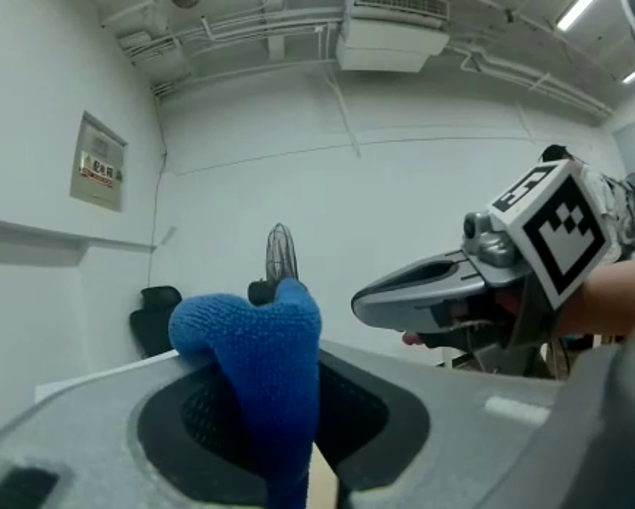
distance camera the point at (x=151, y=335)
120.6 centimeters
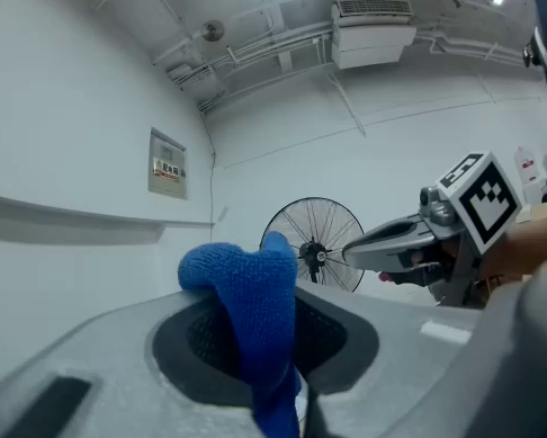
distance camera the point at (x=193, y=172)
156.6 centimeters
